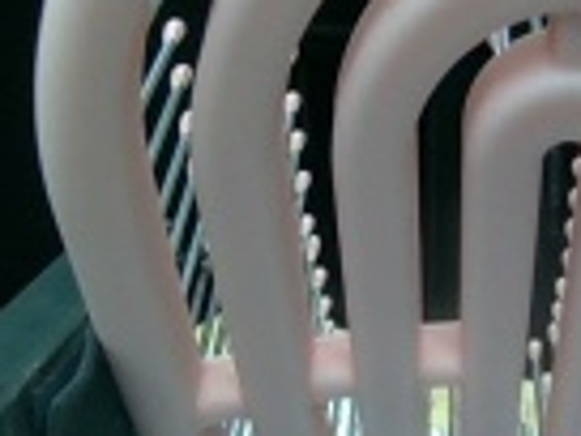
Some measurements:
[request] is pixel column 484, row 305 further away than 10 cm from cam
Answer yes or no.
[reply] No.
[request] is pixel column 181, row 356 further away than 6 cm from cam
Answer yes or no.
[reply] Yes.
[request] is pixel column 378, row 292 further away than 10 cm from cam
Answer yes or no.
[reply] No.
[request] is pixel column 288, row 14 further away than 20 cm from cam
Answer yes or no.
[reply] No.
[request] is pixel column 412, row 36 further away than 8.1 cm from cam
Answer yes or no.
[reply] No.
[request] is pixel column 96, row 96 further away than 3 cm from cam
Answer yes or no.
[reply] Yes.
